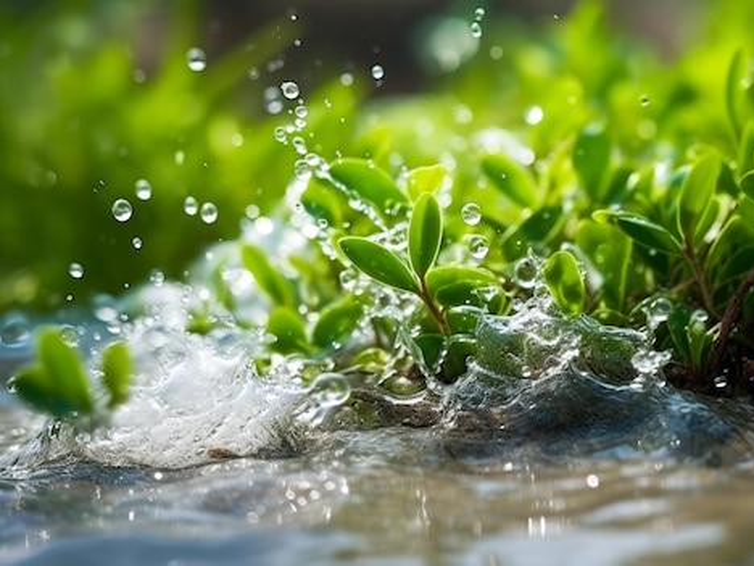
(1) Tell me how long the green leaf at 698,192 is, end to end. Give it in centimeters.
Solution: 2.2 cm.
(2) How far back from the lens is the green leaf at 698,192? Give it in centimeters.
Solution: It's roughly 49.6 cm from the lens.
